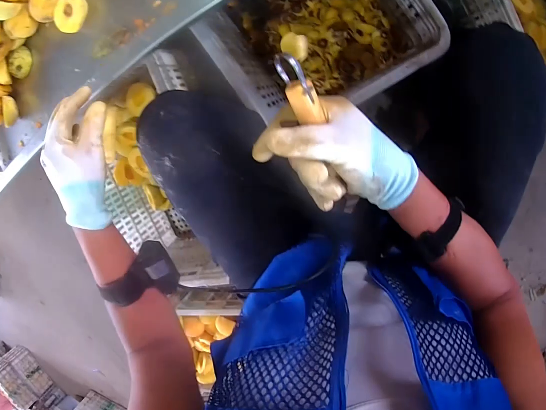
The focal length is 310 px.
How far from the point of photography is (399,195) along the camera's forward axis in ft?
0.88

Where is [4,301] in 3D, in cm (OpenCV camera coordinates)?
(-226.4, 89.2, 180.3)

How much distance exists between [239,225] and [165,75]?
34.4 cm

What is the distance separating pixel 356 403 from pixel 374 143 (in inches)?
8.00

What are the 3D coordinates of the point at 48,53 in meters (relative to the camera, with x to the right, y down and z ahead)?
(-0.401, -0.289, 0.405)

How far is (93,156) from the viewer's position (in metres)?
0.27

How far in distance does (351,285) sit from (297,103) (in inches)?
8.04

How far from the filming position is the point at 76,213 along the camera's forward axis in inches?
10.81

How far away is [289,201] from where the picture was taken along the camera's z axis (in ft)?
1.47

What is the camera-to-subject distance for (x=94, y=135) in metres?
0.27

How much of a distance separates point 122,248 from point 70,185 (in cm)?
10.4

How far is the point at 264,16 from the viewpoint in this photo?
0.64m

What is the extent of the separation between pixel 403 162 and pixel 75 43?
0.50 m

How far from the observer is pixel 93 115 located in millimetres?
270

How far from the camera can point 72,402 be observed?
84.84 inches

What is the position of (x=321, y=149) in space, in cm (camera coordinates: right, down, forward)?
(3.9, -4.3, 24.0)

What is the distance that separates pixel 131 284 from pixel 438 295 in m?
0.33

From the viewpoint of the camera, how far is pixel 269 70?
67.6 centimetres
